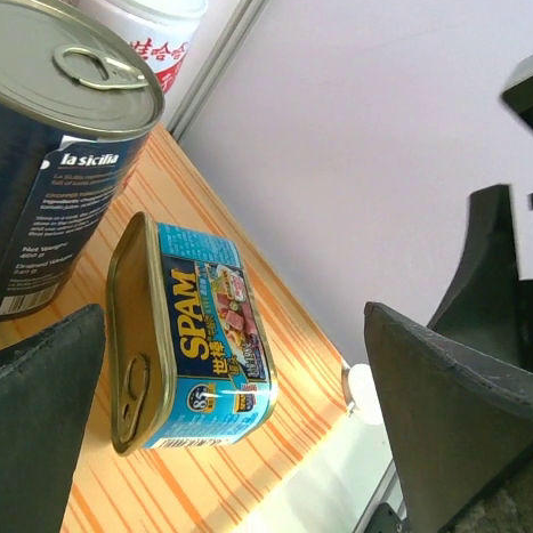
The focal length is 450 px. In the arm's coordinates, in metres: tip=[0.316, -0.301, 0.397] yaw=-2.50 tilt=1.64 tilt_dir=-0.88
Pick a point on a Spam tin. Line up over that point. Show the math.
Spam tin: at (194, 376)
Where the gripper would land: (197, 350)
Offset right in the picture ≈ -0.001 m
Offset up in the picture ≈ -0.011 m
Picture right, in the arm's axes = (cos(yaw), sin(yaw)) = (cos(-2.50), sin(-2.50)) = (-0.801, -0.598)
Picture up, in the arm's axes = (-sin(yaw), cos(yaw)) = (0.598, -0.801)
Move = offset right × picture right + offset up × picture up = -0.001 × (-0.801, -0.598) + (-0.011) × (0.598, -0.801) = (-0.006, 0.009) m
Goal = tip + move = (0.316, -0.301) + (-0.006, 0.009) = (0.310, -0.292) m
Distance to move = √((-0.006)² + 0.009²) = 0.011 m
Already lined up (within 0.02 m)? 0.011 < 0.02, so yes
